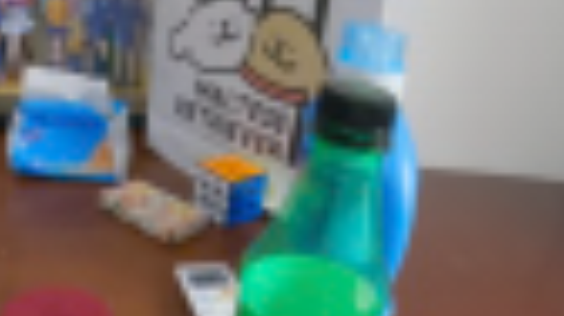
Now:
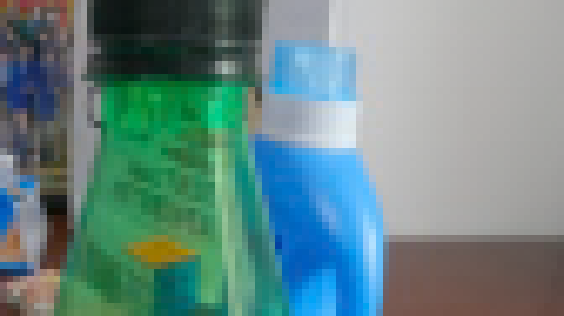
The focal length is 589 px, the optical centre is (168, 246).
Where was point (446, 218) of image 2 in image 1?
[470, 154]
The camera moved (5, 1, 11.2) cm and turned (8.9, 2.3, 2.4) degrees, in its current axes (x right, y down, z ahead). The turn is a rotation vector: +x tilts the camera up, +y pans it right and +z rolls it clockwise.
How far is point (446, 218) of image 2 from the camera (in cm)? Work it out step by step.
In image 1: (470, 154)
Lens distortion: too large to triangulate
Estimated depth ≈ 96.6 cm
